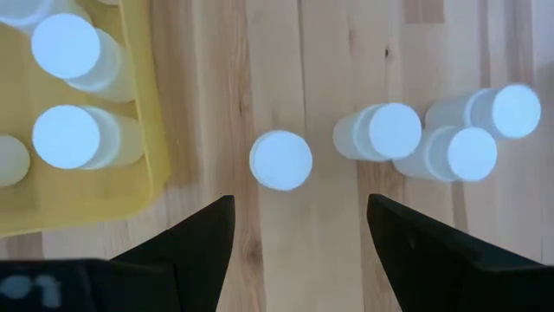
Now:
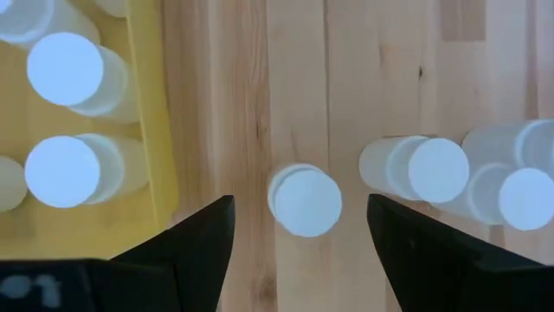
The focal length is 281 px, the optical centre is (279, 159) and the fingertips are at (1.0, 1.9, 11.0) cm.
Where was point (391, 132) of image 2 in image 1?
[361, 104]
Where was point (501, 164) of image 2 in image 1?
[453, 126]
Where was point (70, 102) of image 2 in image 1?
[69, 76]
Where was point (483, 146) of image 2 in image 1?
[441, 115]
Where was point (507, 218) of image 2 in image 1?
[456, 171]
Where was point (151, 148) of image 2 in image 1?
[145, 125]
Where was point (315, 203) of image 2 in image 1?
[289, 159]
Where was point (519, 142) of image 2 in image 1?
[468, 108]
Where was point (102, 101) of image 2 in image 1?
[97, 79]
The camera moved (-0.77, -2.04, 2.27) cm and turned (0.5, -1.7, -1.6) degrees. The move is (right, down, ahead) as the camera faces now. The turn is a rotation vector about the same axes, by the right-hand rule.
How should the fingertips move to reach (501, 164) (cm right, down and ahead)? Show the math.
In image 1: (453, 126)
Lens distortion: small
Without the rotation = (453, 126) rotated by (-0.5, 1.7, 1.6) degrees = (465, 133)
Disparity in x = 465 - 501 = -36 px
Pixels from centre = 465 - 279 = 186 px
Depth = (focal length * move right - pixels from centre * move ahead) / disparity = (281 * (-0.77) - 186 * 2.27) / (-36) = (-216.37 - 422.22) / (-36) = -638.59 / (-36) = 17.7 cm
Right of the camera ≈ 14.2 cm
Down from the camera ≈ 0.3 cm
Offset = (right, down, depth) - fingertips = (14.2, 0.3, 17.7) - (1.0, 1.9, 11.0) = (13.2, -1.6, 6.7) cm
Would the fingertips close on that exact spot? no
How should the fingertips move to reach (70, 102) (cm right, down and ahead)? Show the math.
In image 1: (69, 76)
Lens distortion: small
Without the rotation = (69, 76) rotated by (-0.5, 1.7, 1.6) degrees = (85, 75)
Disparity in y = 75 - 102 = -27 px
Pixels from centre = 75 - 159 = -84 px
Depth = (focal length * move down - pixels from centre * move ahead) / disparity = (281 * (-2.04) - (-84) * 2.27) / (-27) = (-573.24 - (-190.68)) / (-27) = -382.56 / (-27) = 14.2 cm
Right of the camera = (x - centre x) * depth / focal length = (70 - 279) * 14.2 / 281 = -10.6 cm
Down from the camera = (y - centre y) * depth / focal length = (102 - 159) * 14.2 / 281 = -2.9 cm
Offset = (right, down, depth) - fingertips = (-10.6, -2.9, 14.2) - (1.0, 1.9, 11.0) = (-11.6, -4.8, 3.2) cm
Would the fingertips close on that exact spot? no
